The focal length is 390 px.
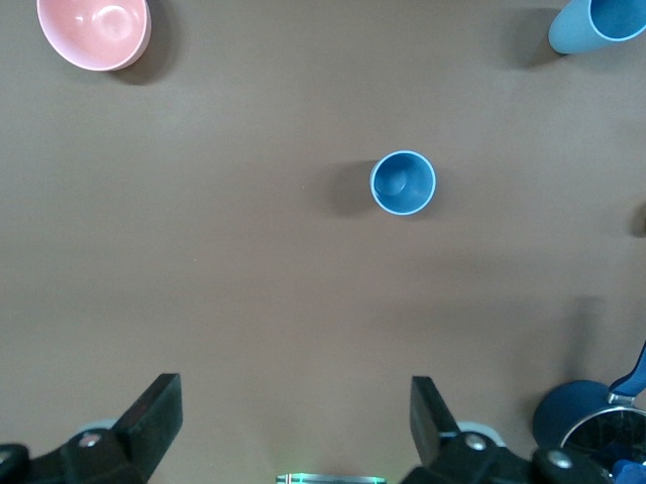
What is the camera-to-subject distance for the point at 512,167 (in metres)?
0.575

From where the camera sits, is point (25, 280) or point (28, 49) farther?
point (25, 280)

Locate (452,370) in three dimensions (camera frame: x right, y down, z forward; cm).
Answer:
(21.1, 21.1, 64.6)

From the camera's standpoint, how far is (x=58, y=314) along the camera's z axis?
0.628 meters

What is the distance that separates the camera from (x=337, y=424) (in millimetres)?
669

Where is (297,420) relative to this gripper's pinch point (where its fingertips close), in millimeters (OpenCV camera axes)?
(-38, 246, 505)

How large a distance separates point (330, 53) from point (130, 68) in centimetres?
28.3

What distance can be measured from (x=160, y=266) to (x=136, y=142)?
19.0cm

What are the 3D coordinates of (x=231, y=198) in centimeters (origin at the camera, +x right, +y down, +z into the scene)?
(-14.1, -6.8, 58.7)

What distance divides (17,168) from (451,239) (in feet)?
2.176

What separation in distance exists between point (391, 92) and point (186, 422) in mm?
634

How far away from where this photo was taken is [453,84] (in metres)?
0.551

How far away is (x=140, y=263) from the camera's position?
2.000ft

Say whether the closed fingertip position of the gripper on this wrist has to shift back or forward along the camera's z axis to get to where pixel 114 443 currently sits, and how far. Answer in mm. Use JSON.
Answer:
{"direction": "back", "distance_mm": 57}

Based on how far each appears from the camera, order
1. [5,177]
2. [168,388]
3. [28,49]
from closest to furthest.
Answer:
1. [168,388]
2. [28,49]
3. [5,177]

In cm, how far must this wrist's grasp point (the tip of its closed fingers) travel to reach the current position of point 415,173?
43.1

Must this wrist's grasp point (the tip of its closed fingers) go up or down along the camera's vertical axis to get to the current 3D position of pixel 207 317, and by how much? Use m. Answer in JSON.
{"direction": "down", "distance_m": 0.059}

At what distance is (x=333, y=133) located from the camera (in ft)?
1.859

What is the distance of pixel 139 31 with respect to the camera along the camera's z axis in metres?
0.519

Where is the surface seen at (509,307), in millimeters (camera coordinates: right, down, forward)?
(294, 102, 622)

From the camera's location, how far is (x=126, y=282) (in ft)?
2.021

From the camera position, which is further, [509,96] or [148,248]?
[148,248]

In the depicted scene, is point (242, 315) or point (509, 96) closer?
point (509, 96)

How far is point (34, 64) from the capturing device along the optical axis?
1.798 ft

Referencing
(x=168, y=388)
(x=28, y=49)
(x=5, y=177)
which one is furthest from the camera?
(x=5, y=177)

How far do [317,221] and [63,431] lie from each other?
22.82 inches

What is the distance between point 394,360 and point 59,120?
0.630 metres
